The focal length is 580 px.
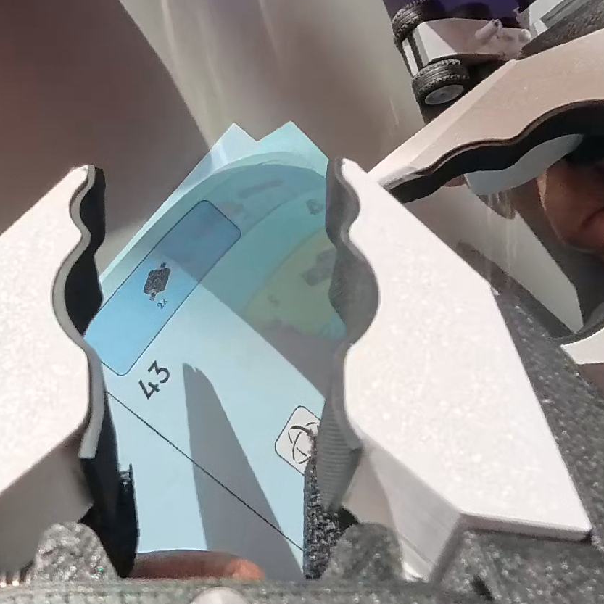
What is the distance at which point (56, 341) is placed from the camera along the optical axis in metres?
0.081

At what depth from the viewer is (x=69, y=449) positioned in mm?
69

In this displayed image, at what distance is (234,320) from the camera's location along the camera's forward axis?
0.178m

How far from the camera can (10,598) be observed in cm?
5.2

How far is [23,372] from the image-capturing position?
0.250 ft

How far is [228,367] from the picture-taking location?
17.3 centimetres

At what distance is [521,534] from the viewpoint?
0.227 ft
